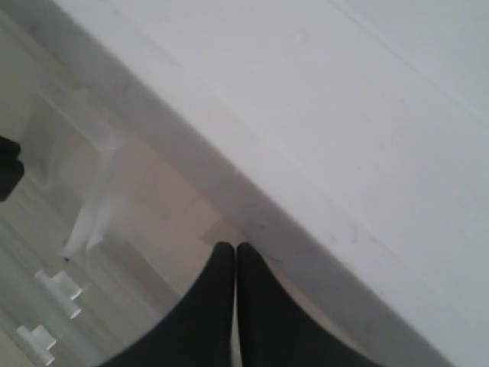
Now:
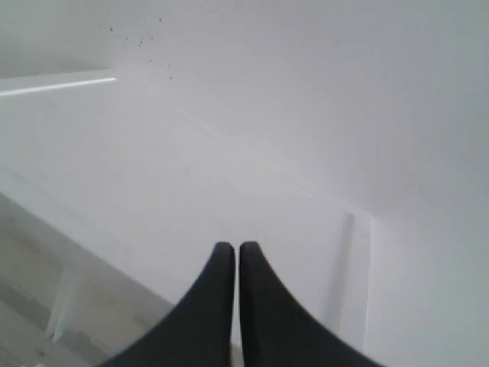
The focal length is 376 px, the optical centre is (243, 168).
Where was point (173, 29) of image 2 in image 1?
out of view
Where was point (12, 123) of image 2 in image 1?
out of view
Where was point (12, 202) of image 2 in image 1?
out of view
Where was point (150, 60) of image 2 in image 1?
out of view
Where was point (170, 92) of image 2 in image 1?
out of view
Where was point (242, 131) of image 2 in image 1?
out of view
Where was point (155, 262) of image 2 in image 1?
[267, 140]
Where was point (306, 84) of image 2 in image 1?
out of view
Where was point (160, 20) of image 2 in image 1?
out of view
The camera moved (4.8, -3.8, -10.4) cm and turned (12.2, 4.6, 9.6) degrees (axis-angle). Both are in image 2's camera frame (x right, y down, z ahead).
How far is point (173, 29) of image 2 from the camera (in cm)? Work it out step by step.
In image 1: out of view, so can't triangulate
Depth ~ 39.7 cm
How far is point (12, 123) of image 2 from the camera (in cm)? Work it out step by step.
In image 1: out of view, so can't triangulate
Depth ~ 27.4 cm
